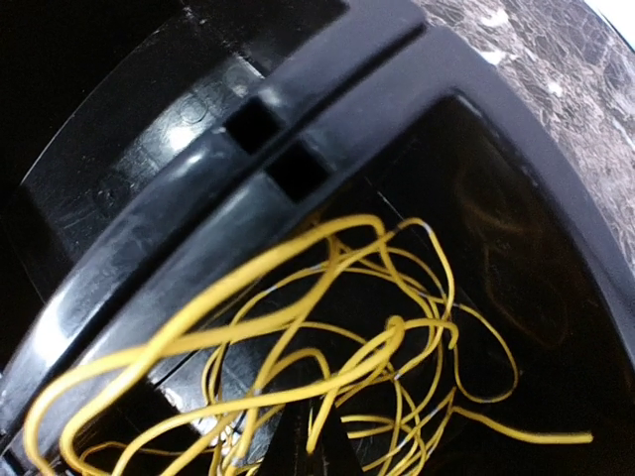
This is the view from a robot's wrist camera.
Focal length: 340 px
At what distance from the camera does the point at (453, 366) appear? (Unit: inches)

Around 4 in.

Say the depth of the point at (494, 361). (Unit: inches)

Maybe 4 in.

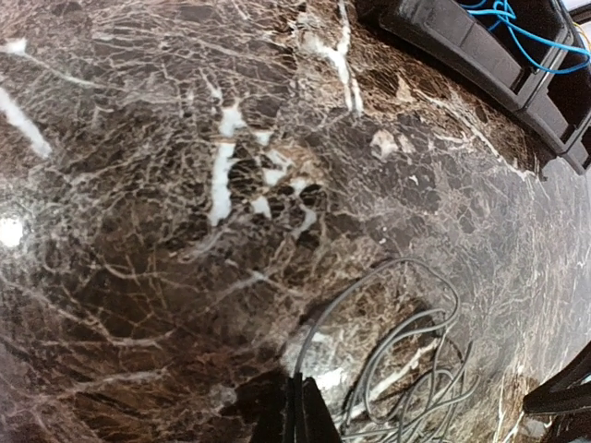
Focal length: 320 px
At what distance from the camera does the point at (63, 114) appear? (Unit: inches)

Around 3 in.

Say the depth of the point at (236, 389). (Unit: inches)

Maybe 4 in.

